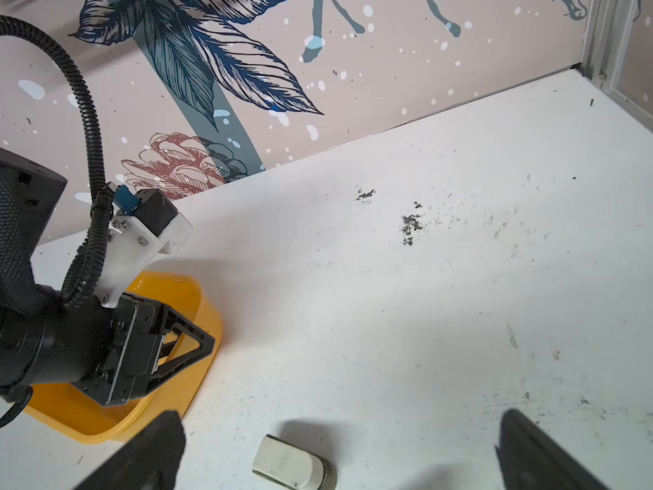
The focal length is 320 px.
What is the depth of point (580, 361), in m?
0.250
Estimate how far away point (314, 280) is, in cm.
38.7
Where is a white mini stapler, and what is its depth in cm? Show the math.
Pixel: (293, 466)
Opposite edges: (257, 451), (334, 486)
Span in the image = sqrt((334 - 257)^2 + (486 - 451)^2) = 85 px
Real span ≈ 6.5 cm
Distance = focal length * real span / span in the image = 320 * 6.5 / 85 = 24.5 cm
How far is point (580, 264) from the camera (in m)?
0.295
